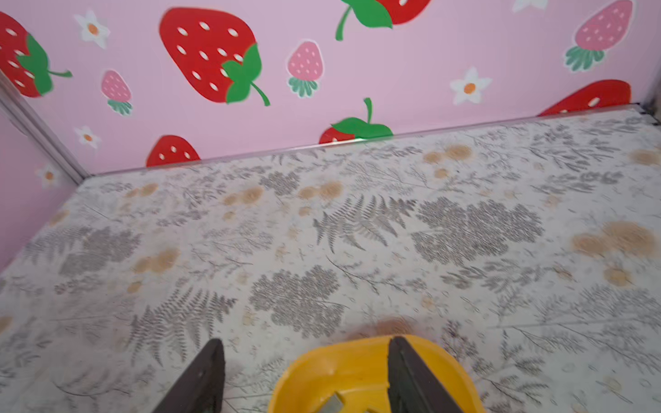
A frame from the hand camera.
Input: If you measured from the camera, how much farther would the spot at pixel 90,69 be than the spot at pixel 483,4?
(A) 4.5 inches
(B) 2.0 inches
(C) 3.0 inches
Output: A
Input: I'd like to know which is nearer the camera: the spot at pixel 637,389 or the spot at pixel 296,135.
(A) the spot at pixel 637,389
(B) the spot at pixel 296,135
Output: A
Input: Depth reading at the spot at pixel 178,204?
(A) 32.1 inches
(B) 22.7 inches
(C) 45.4 inches
(D) 64.2 inches
Output: B
Input: the depth at the spot at pixel 297,130?
(A) 5.2 inches
(B) 53.3 inches
(C) 11.2 inches
(D) 24.5 inches
Output: D
Input: Let me know the depth of the spot at pixel 490,106.
(A) 21.9 inches
(B) 45.7 inches
(C) 10.5 inches
Output: A
